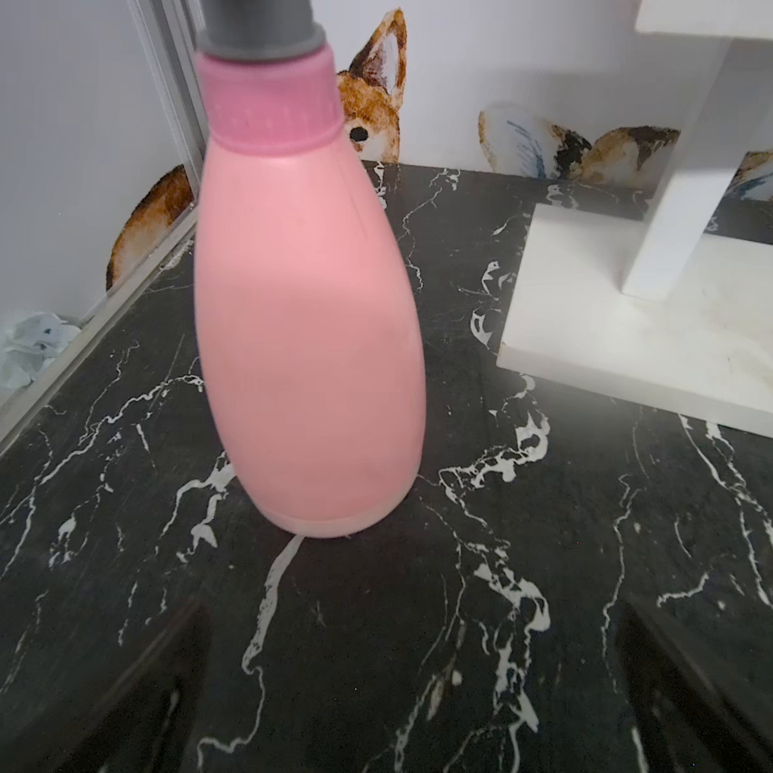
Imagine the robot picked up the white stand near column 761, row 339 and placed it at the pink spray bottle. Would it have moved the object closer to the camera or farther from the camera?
Closer
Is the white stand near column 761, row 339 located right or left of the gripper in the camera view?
Right
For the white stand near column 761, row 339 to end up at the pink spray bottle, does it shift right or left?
Left
